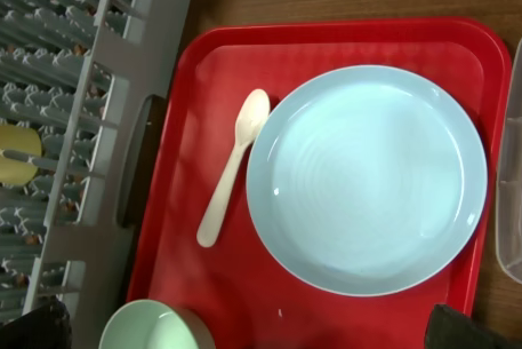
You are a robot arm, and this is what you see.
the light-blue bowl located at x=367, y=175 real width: 18.4 centimeters
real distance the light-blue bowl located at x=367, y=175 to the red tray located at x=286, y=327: 14.7 centimeters
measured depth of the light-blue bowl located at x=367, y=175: 30.1 centimeters
